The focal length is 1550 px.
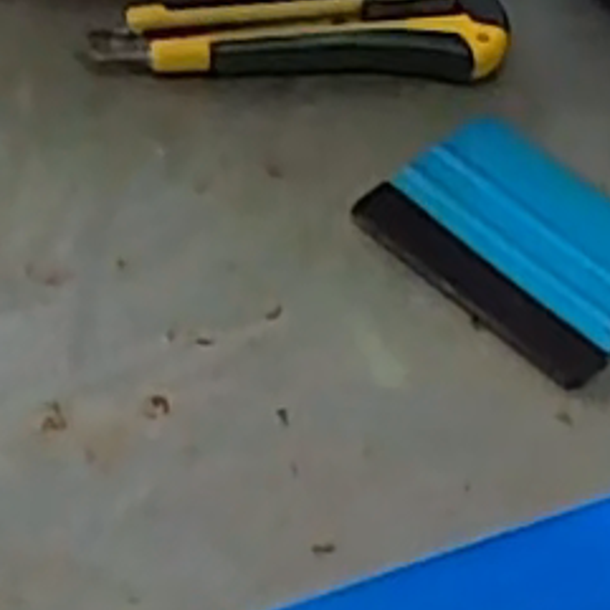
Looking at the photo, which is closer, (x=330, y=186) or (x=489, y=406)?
(x=489, y=406)

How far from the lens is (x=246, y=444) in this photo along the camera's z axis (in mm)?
471

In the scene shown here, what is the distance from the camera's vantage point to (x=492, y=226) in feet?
1.713

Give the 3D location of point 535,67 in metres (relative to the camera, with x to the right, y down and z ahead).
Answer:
(0.085, -0.088, 0.569)

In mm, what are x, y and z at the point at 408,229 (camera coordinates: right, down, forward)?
(35, -26, 525)

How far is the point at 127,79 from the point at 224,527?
7.18 inches

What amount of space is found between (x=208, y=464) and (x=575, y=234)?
0.152 m

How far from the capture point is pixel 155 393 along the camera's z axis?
0.481 m

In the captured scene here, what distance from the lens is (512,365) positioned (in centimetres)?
49.4

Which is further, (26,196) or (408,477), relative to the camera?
(26,196)

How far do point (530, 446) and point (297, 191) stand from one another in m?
0.126

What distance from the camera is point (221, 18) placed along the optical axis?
1.844ft

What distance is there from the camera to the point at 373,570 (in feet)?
1.477

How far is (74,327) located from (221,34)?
0.132 metres

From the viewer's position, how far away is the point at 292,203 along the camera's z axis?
53.6cm

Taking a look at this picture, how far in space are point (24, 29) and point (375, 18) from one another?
5.11 inches

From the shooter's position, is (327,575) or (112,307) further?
(112,307)

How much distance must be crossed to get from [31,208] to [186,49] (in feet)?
0.269

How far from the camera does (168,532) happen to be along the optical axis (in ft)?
1.489

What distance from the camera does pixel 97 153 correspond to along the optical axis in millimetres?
539

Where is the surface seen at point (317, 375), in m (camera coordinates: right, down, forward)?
(0.004, 0.022, 0.490)
